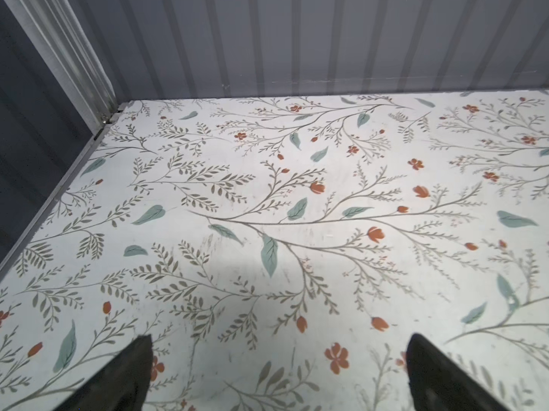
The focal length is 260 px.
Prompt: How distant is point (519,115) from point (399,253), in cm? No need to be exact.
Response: 28 cm

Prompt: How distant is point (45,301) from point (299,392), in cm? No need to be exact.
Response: 21 cm

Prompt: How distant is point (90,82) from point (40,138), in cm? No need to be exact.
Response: 12 cm

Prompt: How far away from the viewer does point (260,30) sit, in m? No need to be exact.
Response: 0.36 m

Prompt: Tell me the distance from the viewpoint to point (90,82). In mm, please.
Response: 399 mm

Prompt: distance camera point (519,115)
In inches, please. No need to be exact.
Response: 13 in

